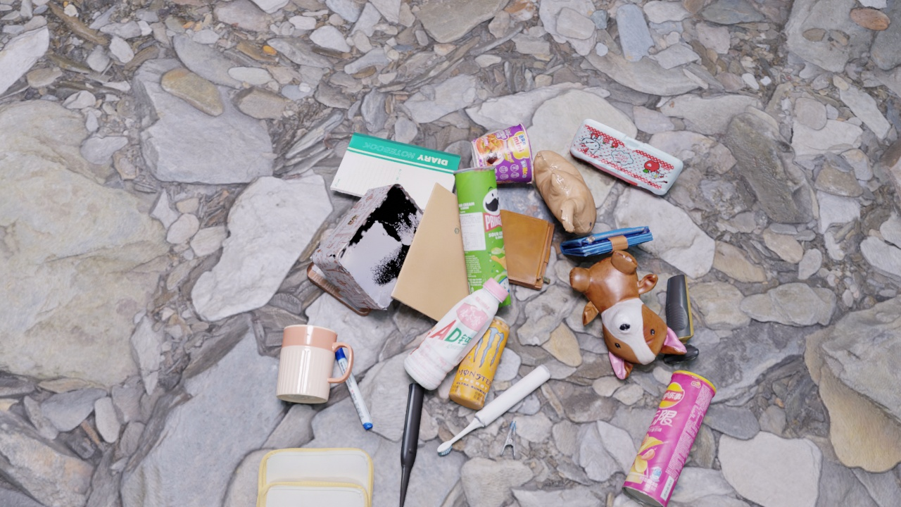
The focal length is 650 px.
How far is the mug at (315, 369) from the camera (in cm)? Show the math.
Edges: (314, 325), (314, 403)
Real span across the line of sight ≈ 12.1 cm
Span in the image = 403 − 325 = 78 px
Depth = focal length × real span / span in the image = 650 × 12.1 / 78 = 100.8 cm
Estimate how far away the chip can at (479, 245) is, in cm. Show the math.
Edges: (482, 167), (500, 306)
Real span across the line of sight ≈ 23.2 cm
Span in the image = √((500 − 482)² + (306 − 167)²) = 140 px
Depth = focal length × real span / span in the image = 650 × 23.2 / 140 = 107.7 cm
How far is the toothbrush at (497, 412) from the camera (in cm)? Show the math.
Edges: (437, 453), (548, 369)
Real span across the line of sight ≈ 22.0 cm
Span in the image = √((548 − 437)² + (453 − 369)²) = 139 px
Depth = focal length × real span / span in the image = 650 × 22.0 / 139 = 102.9 cm
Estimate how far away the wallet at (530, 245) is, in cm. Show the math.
Edges: (527, 215), (527, 287)
Real span across the line of sight ≈ 12.7 cm
Span in the image = 287 − 215 = 72 px
Depth = focal length × real span / span in the image = 650 × 12.7 / 72 = 114.7 cm
